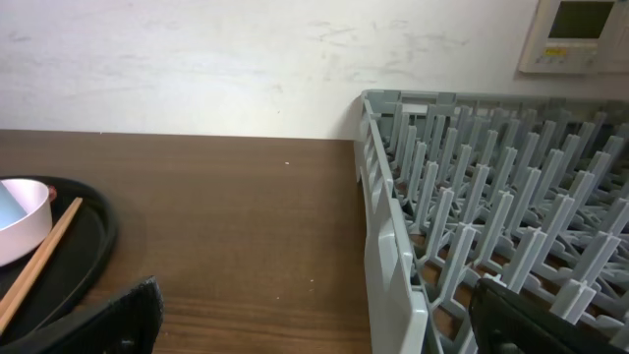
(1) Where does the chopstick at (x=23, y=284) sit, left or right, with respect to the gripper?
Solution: Left.
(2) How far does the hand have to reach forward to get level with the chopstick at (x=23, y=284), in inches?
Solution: 5.7in.
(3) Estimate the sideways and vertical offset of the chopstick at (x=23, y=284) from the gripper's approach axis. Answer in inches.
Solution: Left by 10.3in, down by 5.4in.
